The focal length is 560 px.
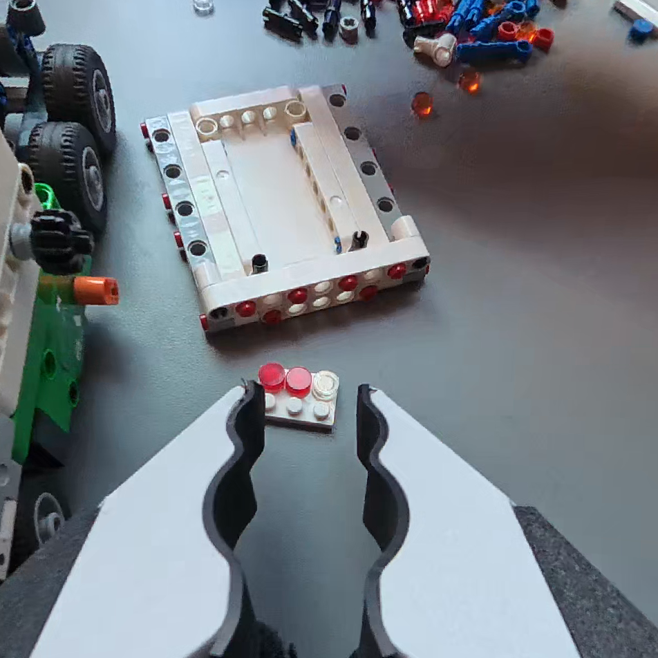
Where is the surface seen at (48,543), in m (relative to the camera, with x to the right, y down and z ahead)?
(-0.045, 0.034, 0.082)

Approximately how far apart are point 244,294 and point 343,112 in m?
0.09

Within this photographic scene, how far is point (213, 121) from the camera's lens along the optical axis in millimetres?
215

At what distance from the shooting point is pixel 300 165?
8.46 inches

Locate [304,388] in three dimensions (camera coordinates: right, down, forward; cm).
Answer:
(-0.8, 1.9, 16.5)

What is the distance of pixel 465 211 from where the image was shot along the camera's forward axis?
0.698 feet

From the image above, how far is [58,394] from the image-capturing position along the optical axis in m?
0.14

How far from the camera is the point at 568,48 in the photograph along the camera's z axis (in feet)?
0.86

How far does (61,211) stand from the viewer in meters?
0.12

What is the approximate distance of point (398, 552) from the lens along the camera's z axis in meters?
0.08

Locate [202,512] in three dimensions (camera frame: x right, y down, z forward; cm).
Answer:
(-2.1, 3.1, 8.8)

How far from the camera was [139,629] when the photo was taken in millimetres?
66

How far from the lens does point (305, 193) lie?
0.683 ft
